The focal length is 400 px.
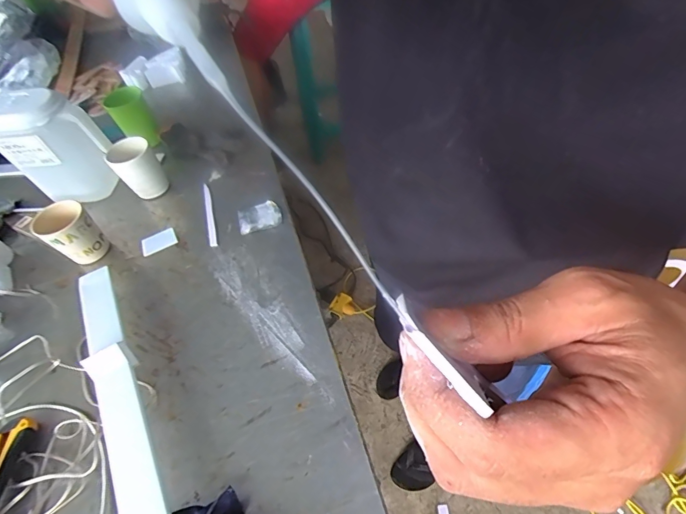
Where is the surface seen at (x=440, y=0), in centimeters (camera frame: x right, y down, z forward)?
(5.3, -14.0, 21.5)

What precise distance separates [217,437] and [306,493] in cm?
12.8

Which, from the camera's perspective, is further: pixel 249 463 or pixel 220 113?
pixel 220 113

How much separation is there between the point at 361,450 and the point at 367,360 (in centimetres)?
88.1

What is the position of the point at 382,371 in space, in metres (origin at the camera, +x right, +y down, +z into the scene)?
(0.131, 0.371, 1.293)

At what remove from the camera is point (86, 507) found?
476 millimetres

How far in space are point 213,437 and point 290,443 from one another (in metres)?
0.095

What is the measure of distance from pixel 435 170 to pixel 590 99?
12.7 cm

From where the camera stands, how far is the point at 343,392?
0.495 meters

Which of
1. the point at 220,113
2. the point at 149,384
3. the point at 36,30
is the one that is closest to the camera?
the point at 149,384

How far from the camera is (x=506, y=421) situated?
0.361 ft

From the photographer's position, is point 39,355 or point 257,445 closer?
point 257,445

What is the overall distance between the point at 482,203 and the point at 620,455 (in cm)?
20.0

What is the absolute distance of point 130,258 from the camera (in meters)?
0.699

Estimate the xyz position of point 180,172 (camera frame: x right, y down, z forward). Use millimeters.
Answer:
(-319, -167, 818)

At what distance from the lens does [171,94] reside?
0.985m

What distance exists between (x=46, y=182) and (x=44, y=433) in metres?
0.481

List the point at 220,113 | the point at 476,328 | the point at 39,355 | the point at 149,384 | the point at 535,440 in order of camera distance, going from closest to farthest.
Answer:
the point at 535,440 → the point at 476,328 → the point at 149,384 → the point at 39,355 → the point at 220,113

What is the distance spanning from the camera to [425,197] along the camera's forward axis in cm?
30.8

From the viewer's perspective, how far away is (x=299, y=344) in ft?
1.788

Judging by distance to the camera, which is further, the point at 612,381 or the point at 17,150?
the point at 17,150

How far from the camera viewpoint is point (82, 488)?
18.95 inches

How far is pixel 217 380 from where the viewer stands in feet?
1.750
